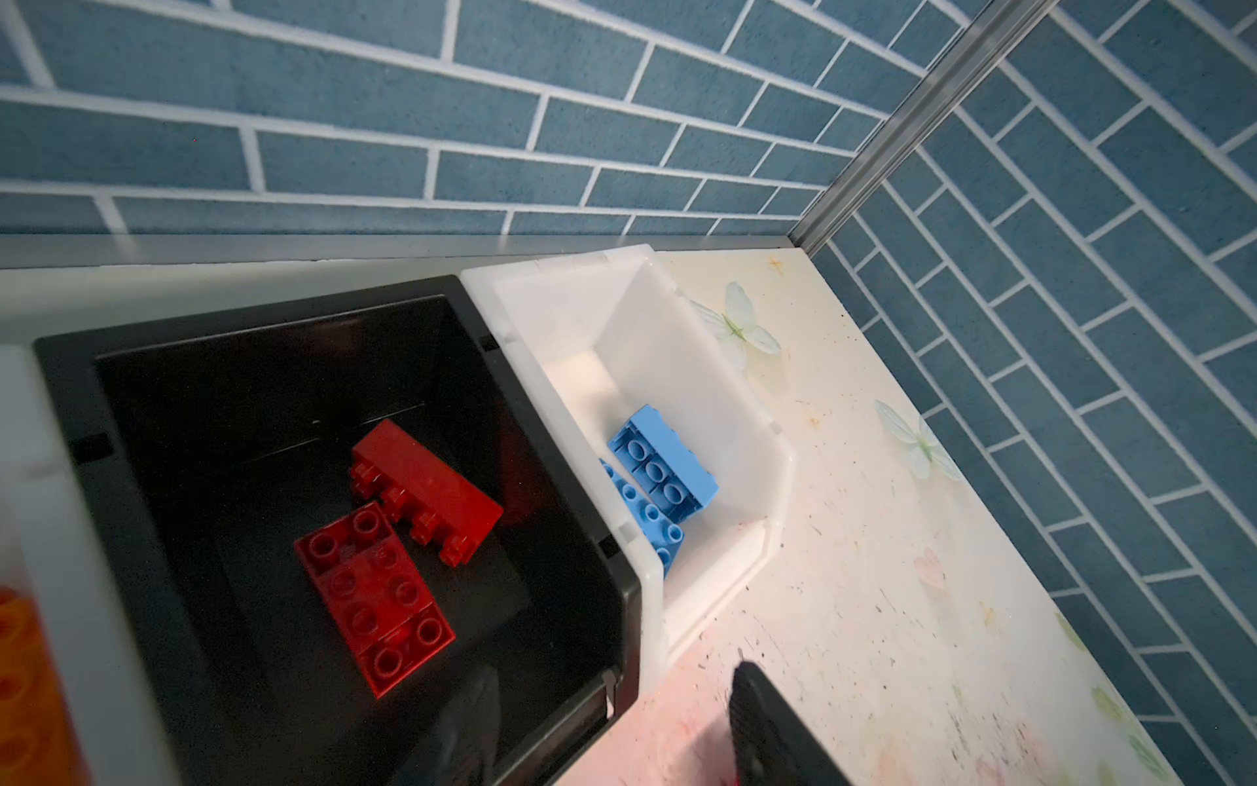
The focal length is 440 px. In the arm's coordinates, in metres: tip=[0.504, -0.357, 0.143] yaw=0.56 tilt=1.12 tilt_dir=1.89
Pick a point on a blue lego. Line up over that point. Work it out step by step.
Blue lego: at (648, 446)
Going straight down, the gripper lands at: (486, 704)
Gap right in the image ≈ 0.070 m
Gap up in the image ≈ 0.121 m
Image right, in the arm's axes = (cos(yaw), sin(yaw)) = (cos(0.56), sin(0.56)) = (0.847, 0.531)
Image up, in the arm's axes = (-sin(yaw), cos(yaw)) = (-0.531, 0.847)
Move = gap right × image right + gap up × image up = 0.070 × (0.847, 0.531) + 0.121 × (-0.531, 0.847) = (-0.005, 0.140) m
Goal = tip + move = (0.504, -0.357) + (-0.005, 0.140) = (0.499, -0.217) m
Distance to move = √((-0.005)² + 0.140²) = 0.140 m
Lined up before moving (within 0.02 m)? 0.140 ≥ 0.02, so no
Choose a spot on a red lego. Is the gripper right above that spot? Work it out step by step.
Red lego: at (399, 473)
Going straight down, the gripper lands at: (486, 704)
Gap right in the image ≈ -0.055 m
Gap up in the image ≈ 0.074 m
Image right, in the arm's axes = (cos(yaw), sin(yaw)) = (cos(0.56), sin(0.56)) = (0.847, 0.531)
Image up, in the arm's axes = (-sin(yaw), cos(yaw)) = (-0.531, 0.847)
Move = gap right × image right + gap up × image up = -0.055 × (0.847, 0.531) + 0.074 × (-0.531, 0.847) = (-0.086, 0.033) m
Goal = tip + move = (0.504, -0.357) + (-0.086, 0.033) = (0.418, -0.324) m
Distance to move = √((-0.086)² + 0.033²) = 0.092 m
Lined up (within 0.02 m)? 0.092 ≥ 0.02, so no
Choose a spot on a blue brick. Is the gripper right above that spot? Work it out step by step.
Blue brick: at (177, 162)
Going straight down, the gripper lands at: (486, 704)
Gap right in the image ≈ -0.188 m
Gap up in the image ≈ 0.207 m
Image right, in the arm's axes = (cos(yaw), sin(yaw)) = (cos(0.56), sin(0.56)) = (0.847, 0.531)
Image up, in the arm's axes = (-sin(yaw), cos(yaw)) = (-0.531, 0.847)
Move = gap right × image right + gap up × image up = -0.188 × (0.847, 0.531) + 0.207 × (-0.531, 0.847) = (-0.269, 0.076) m
Goal = tip + move = (0.504, -0.357) + (-0.269, 0.076) = (0.235, -0.281) m
Distance to move = √((-0.269)² + 0.076²) = 0.280 m
Lined up (within 0.02 m)? 0.280 ≥ 0.02, so no
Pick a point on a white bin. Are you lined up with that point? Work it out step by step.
White bin: at (604, 342)
Going straight down, the gripper lands at: (486, 704)
Gap right in the image ≈ 0.045 m
Gap up in the image ≈ 0.196 m
Image right, in the arm's axes = (cos(yaw), sin(yaw)) = (cos(0.56), sin(0.56)) = (0.847, 0.531)
Image up, in the arm's axes = (-sin(yaw), cos(yaw)) = (-0.531, 0.847)
Move = gap right × image right + gap up × image up = 0.045 × (0.847, 0.531) + 0.196 × (-0.531, 0.847) = (-0.066, 0.190) m
Goal = tip + move = (0.504, -0.357) + (-0.066, 0.190) = (0.438, -0.167) m
Distance to move = √((-0.066)² + 0.190²) = 0.201 m
Lined up (within 0.02 m)? 0.201 ≥ 0.02, so no
